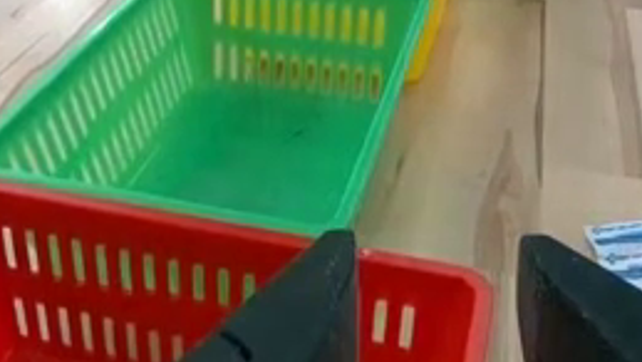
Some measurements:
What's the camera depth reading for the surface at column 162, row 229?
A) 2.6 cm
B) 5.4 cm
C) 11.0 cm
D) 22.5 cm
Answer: D) 22.5 cm
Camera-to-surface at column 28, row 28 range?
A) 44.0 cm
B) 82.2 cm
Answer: A) 44.0 cm
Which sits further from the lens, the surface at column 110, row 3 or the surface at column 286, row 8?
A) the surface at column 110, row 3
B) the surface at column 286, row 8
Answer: A) the surface at column 110, row 3
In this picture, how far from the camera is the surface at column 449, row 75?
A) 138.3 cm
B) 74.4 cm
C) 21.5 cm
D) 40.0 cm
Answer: D) 40.0 cm
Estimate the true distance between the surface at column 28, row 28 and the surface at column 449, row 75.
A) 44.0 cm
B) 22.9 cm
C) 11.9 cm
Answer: B) 22.9 cm
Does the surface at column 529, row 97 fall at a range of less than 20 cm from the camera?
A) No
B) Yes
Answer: A) No
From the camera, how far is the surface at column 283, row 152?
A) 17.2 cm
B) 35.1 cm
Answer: B) 35.1 cm
